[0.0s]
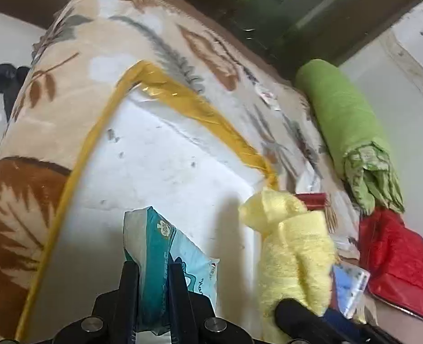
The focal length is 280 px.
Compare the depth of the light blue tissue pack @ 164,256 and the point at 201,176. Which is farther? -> The point at 201,176
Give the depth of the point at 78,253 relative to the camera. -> 14.5 cm
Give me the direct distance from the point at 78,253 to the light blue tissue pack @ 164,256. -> 6.6 cm
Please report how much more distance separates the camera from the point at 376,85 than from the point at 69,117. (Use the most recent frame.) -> 88.7 cm
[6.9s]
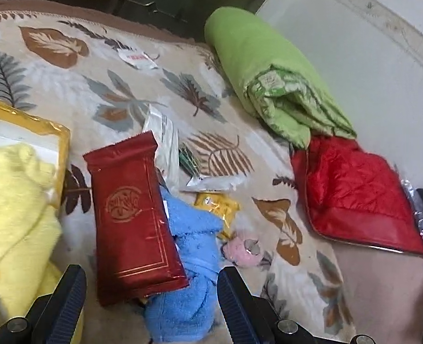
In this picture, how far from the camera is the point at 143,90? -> 46.7 cm
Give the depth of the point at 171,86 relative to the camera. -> 53.8 cm
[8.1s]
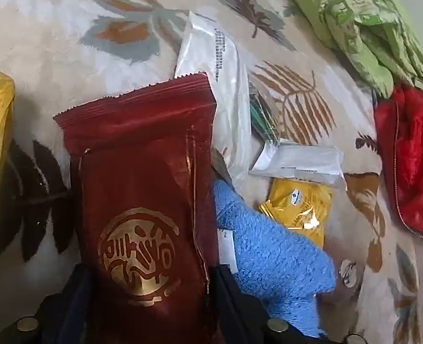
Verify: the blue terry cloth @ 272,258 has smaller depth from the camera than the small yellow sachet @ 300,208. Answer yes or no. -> Yes
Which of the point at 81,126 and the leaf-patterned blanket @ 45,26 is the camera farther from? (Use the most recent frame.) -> The leaf-patterned blanket @ 45,26
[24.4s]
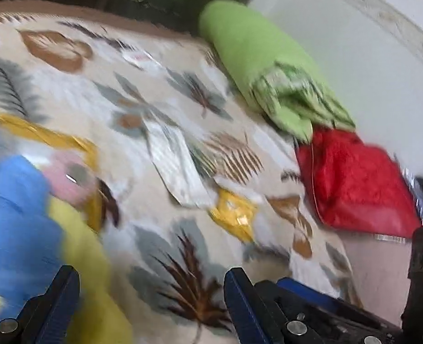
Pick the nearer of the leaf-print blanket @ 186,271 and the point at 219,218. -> The leaf-print blanket @ 186,271
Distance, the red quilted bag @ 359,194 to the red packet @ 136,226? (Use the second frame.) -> 43.9 cm
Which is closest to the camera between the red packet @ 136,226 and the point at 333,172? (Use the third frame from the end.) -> The red packet @ 136,226
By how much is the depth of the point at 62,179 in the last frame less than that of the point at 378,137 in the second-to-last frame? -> 19.3 cm
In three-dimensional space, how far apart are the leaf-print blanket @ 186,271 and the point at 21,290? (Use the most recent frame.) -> 19.6 cm
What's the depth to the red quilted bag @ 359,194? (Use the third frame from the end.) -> 49.2 cm
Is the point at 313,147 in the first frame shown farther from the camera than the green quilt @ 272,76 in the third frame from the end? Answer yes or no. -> Yes
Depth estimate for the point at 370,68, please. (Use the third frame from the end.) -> 79.2 cm
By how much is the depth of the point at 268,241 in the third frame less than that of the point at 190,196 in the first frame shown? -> 11.0 cm
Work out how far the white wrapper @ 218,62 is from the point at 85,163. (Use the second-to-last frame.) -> 10.7 cm
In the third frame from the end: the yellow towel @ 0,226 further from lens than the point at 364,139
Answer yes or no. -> No
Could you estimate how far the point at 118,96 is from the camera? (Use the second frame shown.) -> 41.1 cm
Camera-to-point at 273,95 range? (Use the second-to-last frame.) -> 27.2 cm
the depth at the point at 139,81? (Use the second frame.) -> 48.0 cm
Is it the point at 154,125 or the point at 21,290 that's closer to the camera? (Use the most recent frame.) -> The point at 21,290
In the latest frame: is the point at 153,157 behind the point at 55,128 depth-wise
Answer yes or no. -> Yes
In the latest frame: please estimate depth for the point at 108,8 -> 89.5 cm
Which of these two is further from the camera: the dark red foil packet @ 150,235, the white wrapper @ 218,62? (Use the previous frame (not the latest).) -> The white wrapper
